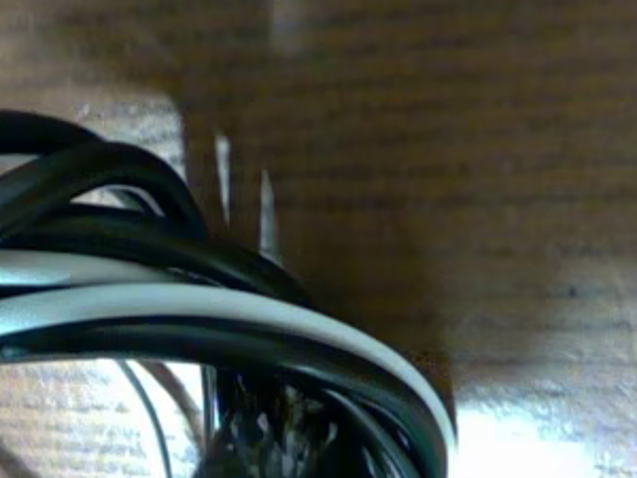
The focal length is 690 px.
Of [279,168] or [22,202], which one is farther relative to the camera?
[279,168]

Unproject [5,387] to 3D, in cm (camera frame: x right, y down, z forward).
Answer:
(-5.1, 2.4, 10.9)

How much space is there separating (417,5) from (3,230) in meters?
0.050

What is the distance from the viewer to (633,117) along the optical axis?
0.256ft

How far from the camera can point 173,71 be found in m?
0.085

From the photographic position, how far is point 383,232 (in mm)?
88

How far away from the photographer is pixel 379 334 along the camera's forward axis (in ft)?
0.307

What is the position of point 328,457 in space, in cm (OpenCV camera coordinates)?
(0.1, 2.4, 7.6)

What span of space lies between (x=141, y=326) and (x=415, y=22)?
1.77 inches

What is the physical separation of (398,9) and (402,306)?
3.7 cm

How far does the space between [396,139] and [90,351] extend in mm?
43

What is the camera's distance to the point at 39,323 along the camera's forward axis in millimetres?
61

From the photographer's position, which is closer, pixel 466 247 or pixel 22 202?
pixel 22 202

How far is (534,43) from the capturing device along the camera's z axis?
7.7 centimetres

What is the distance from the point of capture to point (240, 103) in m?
0.085

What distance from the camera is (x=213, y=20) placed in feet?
0.269

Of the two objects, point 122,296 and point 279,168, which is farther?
point 279,168

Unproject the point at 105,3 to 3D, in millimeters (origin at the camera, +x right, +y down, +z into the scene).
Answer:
(-27, -30, 83)

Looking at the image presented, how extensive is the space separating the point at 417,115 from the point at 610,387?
0.043m

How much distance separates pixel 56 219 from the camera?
0.212ft
